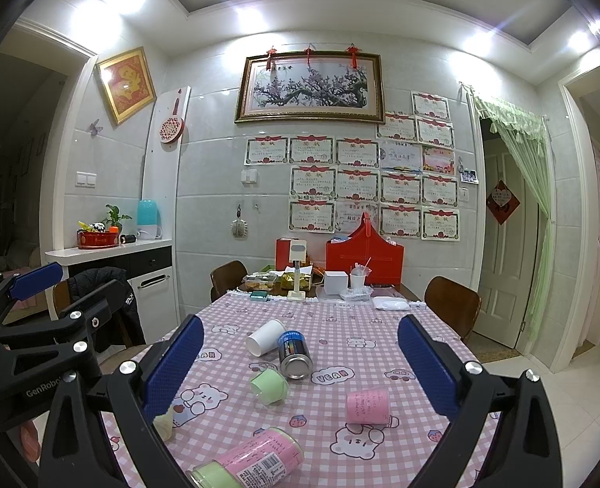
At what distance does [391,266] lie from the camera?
3.997ft

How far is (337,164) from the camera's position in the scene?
1.413 metres

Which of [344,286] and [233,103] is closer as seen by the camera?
[344,286]

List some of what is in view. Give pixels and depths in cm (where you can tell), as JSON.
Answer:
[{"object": "tablecloth", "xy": [320, 444], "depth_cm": 26.9}, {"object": "pink cup", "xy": [368, 406], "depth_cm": 29.8}, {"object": "small green cup", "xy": [269, 386], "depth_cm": 35.9}, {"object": "white paper cup", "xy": [265, 337], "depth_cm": 53.0}, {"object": "pink-and-green canister", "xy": [249, 464]}, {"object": "blue tin can", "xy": [295, 355], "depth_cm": 43.6}]

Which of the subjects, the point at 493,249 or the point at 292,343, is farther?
the point at 493,249

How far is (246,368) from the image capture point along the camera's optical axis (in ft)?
1.540

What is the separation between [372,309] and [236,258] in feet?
3.213

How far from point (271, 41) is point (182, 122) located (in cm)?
92.6

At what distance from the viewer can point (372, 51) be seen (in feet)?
4.247

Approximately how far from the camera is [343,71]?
1.329m

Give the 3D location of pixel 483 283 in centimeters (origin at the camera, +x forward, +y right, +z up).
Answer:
(194.6, 187.2, -39.3)

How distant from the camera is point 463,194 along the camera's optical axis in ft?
4.309

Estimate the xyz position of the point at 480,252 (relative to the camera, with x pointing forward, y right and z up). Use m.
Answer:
(1.326, 1.229, -0.051)

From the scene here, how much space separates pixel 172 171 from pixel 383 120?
147.4cm

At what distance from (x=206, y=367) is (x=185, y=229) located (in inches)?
52.56

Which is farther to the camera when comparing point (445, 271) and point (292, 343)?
point (445, 271)

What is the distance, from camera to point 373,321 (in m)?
0.751

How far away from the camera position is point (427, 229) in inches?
53.87
